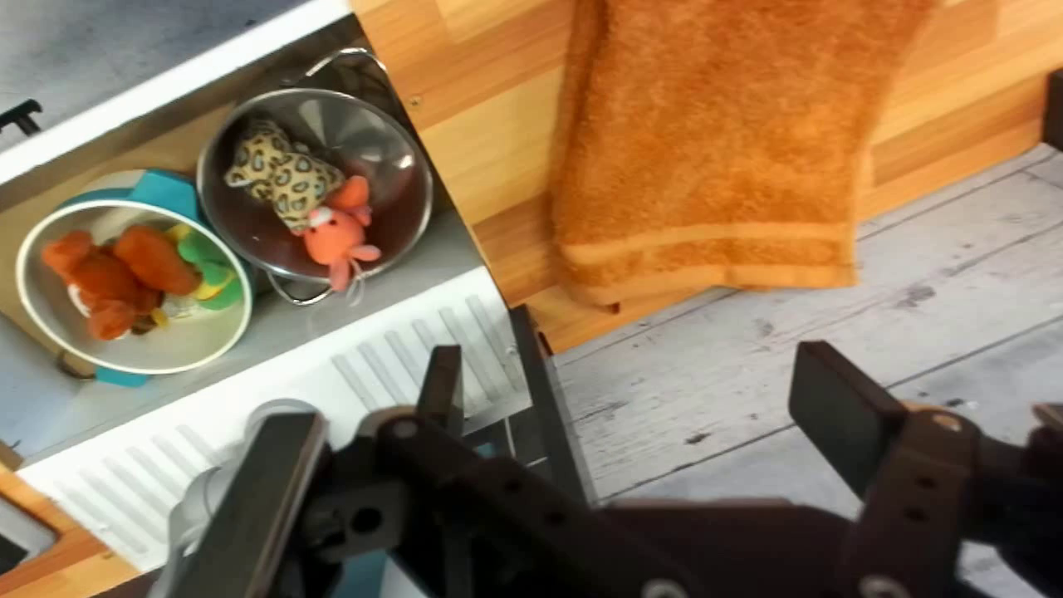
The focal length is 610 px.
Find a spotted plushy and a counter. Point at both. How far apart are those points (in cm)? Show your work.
Spotted plushy: pixel (287, 174), depth ≈ 36.4 cm
Counter: pixel (491, 158), depth ≈ 32.5 cm
Offset in the image plane ≈ 12.4 cm
Depth offset = 36.4 − 32.5 = 3.9 cm
Distance = √(offset in the image plane² + depth offset²) = √(12.4² + 3.9²) = 13.0 cm
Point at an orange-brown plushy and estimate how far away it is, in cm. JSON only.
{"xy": [109, 278], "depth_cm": 34.8}
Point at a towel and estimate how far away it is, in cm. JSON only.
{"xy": [731, 140], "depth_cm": 31.6}
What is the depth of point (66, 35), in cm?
74.8
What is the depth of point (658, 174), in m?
0.315
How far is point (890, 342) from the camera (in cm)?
31.4
